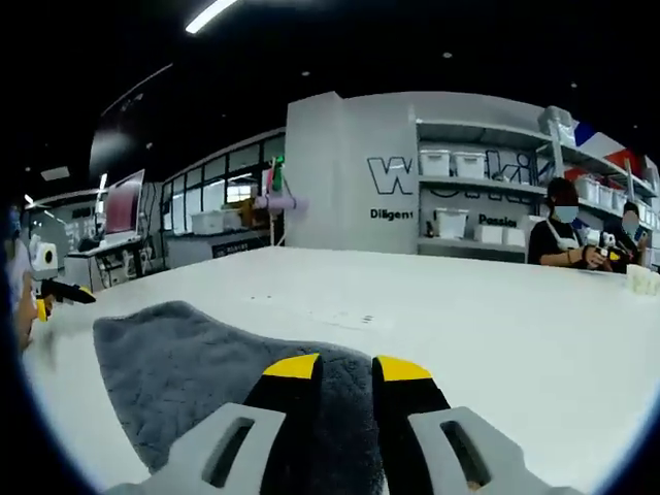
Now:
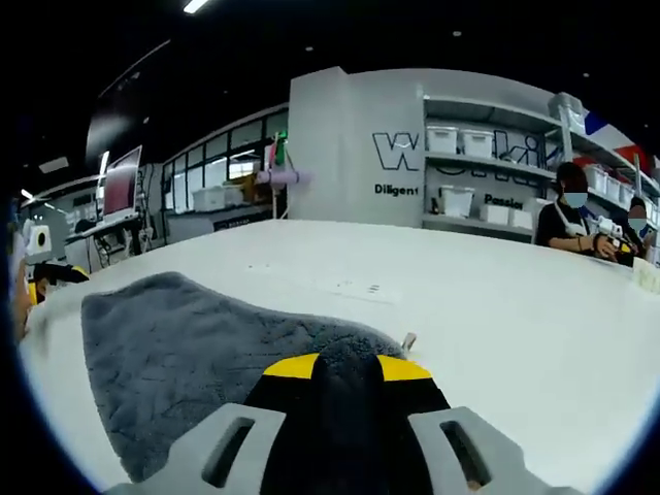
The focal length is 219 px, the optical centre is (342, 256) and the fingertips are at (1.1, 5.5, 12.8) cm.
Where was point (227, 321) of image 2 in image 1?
[237, 350]
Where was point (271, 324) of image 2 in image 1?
[275, 350]
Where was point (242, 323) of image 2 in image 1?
[251, 352]
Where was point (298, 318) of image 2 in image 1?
[298, 344]
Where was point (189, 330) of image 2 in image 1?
[203, 358]
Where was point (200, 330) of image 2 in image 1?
[213, 359]
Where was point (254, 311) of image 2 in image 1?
[260, 341]
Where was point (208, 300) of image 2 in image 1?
[217, 331]
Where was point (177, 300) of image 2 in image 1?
[188, 330]
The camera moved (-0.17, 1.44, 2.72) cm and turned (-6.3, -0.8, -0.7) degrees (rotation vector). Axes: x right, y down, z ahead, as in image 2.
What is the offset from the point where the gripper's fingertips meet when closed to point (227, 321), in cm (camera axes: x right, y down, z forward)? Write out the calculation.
Match in image 1: (237, 350)
Lens distortion: too large to triangulate
Depth ≈ 15.4 cm
Right of the camera ≈ -9.3 cm
Down from the camera ≈ 5.2 cm
Offset = (right, down, depth) − fingertips = (-9.3, 5.2, 15.4) − (1.1, 5.5, 12.8) = (-10.4, -0.3, 2.6) cm
If I closed now, would that point be between the fingertips? no
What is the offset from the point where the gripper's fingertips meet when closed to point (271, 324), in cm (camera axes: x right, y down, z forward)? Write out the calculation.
Match in image 1: (275, 350)
Lens distortion: too large to triangulate
Depth ≈ 15.2 cm
Right of the camera ≈ -5.3 cm
Down from the camera ≈ 5.0 cm
Offset = (right, down, depth) − fingertips = (-5.3, 5.0, 15.2) − (1.1, 5.5, 12.8) = (-6.4, -0.5, 2.4) cm
If I closed now, would that point be between the fingertips? no
